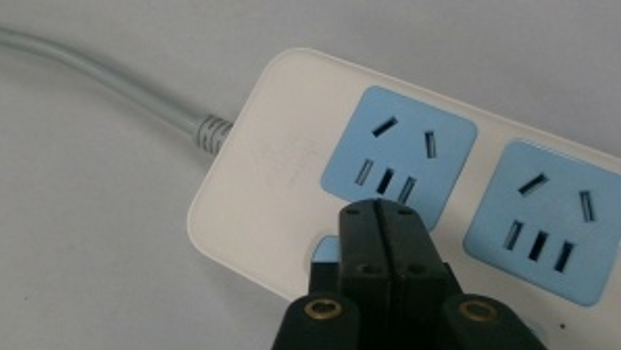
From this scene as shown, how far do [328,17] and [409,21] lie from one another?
30 millimetres

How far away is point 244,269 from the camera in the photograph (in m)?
0.122

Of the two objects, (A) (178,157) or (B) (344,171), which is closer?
(B) (344,171)

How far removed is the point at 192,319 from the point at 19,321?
0.069 metres

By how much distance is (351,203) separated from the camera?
0.120 metres

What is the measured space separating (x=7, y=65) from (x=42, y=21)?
24 millimetres

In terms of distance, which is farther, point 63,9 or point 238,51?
point 63,9

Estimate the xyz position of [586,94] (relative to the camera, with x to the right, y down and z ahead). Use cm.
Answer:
(8.8, -2.6, 14.1)

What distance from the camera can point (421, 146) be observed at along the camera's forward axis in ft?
0.390

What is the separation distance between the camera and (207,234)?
128 mm

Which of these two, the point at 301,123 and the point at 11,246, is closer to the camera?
the point at 301,123

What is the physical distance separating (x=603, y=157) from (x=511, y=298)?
0.042m

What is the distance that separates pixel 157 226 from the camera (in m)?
0.164

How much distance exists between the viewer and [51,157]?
0.184m

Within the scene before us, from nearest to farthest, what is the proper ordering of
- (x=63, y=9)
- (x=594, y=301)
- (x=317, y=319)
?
(x=317, y=319)
(x=594, y=301)
(x=63, y=9)

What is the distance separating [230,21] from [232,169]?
77mm

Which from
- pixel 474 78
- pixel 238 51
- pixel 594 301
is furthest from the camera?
pixel 238 51

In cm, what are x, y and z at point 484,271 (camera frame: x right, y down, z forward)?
(4.3, 2.4, 10.8)

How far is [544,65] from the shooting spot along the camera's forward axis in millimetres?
147

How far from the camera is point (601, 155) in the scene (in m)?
0.109

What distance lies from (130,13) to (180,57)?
0.034 metres

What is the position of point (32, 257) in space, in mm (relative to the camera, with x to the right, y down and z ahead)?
(-105, 31, 173)

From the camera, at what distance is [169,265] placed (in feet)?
0.521
